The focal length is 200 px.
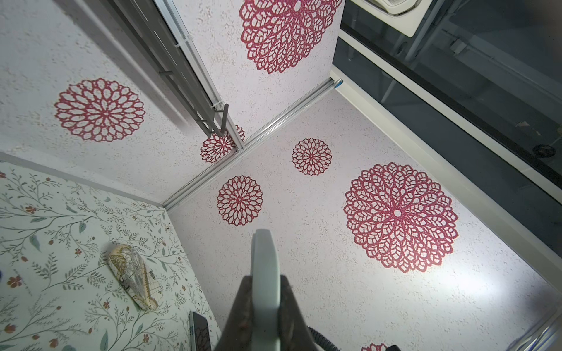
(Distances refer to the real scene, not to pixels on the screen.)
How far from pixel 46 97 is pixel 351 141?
0.921 metres

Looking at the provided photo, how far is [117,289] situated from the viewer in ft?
1.347

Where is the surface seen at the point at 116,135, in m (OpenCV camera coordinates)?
(-0.400, -0.094, 0.523)

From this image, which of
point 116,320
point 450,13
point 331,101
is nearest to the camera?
point 116,320

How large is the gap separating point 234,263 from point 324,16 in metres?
0.884

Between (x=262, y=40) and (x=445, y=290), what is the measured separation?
94.1 cm

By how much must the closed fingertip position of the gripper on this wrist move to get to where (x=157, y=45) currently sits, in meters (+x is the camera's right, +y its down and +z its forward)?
(-0.191, -0.260, 0.247)

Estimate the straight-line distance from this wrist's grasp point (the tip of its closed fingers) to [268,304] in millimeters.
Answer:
26

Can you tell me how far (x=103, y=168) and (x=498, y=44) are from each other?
2551mm

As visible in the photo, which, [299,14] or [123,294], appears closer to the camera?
[123,294]

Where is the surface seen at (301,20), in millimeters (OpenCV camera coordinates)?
(105, -436, 598)

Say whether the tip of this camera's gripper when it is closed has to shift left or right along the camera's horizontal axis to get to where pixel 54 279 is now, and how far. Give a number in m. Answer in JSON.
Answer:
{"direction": "left", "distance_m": 0.350}

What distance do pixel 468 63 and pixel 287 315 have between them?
2.524 m

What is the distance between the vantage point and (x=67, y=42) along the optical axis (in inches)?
13.61

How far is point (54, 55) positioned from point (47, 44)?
0.057 ft

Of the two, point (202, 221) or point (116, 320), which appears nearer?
point (116, 320)

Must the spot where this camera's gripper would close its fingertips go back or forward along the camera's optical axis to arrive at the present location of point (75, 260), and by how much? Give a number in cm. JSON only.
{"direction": "forward", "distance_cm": 27.4}

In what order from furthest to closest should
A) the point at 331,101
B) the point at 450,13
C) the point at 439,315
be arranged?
the point at 450,13
the point at 331,101
the point at 439,315

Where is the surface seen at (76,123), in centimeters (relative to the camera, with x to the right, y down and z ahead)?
(-43.1, -10.6, 44.4)

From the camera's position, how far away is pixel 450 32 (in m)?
1.630

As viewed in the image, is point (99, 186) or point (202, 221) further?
point (202, 221)

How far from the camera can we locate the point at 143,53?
345 mm

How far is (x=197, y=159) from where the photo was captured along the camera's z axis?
2.603 ft

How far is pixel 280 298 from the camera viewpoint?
7.4 cm

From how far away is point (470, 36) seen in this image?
1564 mm

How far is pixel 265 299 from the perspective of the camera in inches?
2.79

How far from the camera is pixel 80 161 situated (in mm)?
507
